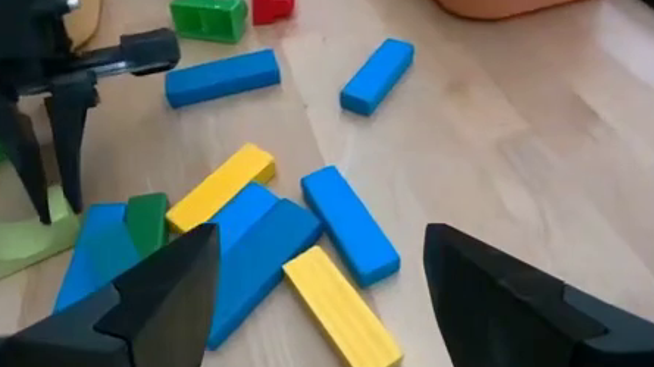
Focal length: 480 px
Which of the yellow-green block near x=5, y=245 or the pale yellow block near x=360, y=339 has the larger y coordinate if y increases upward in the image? The yellow-green block
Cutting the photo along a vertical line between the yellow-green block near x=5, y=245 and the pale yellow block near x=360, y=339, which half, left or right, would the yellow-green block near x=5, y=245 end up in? Left
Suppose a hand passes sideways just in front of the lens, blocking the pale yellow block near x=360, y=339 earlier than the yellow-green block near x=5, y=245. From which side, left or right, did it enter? Right
